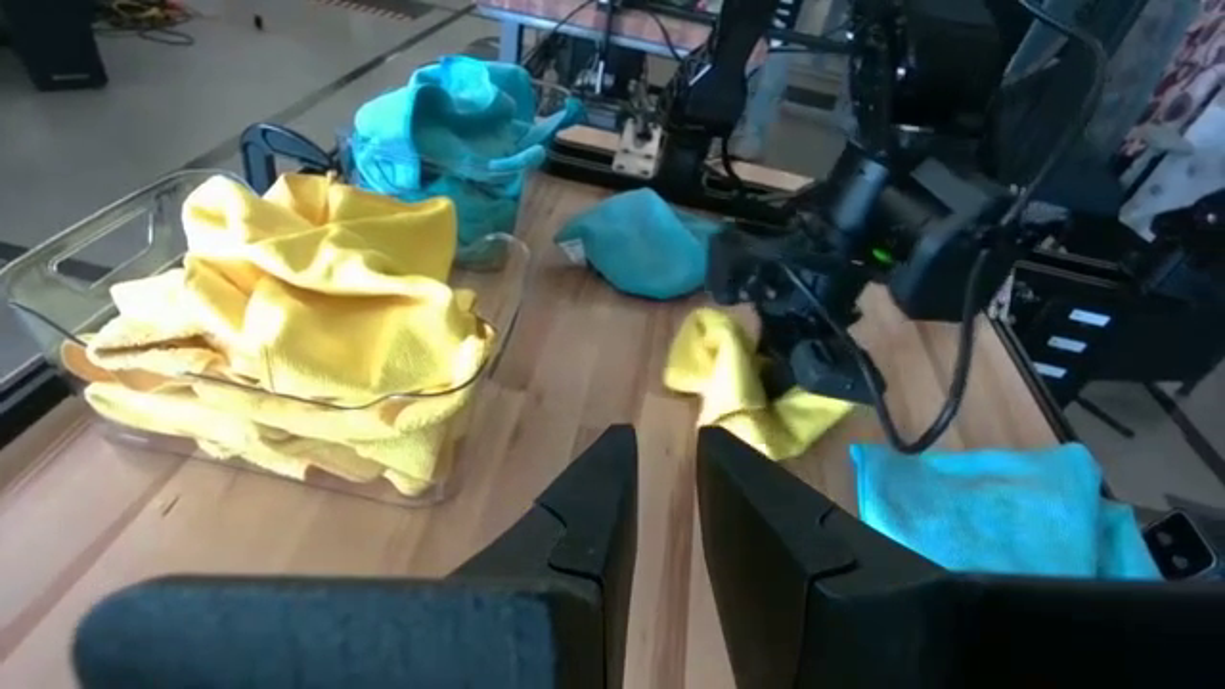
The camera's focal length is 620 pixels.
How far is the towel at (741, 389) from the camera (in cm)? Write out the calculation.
Physical size ≈ 13.3 cm
Endpoints: (673, 341), (814, 442)
Apparent size = sqrt((814 - 673)^2 + (442 - 341)^2) = 173 px
Depth = focal length * physical size / apparent size = 620 * 13.3 / 173 = 47.7 cm
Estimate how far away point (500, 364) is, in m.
0.49
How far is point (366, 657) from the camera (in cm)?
3.6
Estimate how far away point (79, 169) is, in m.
2.21
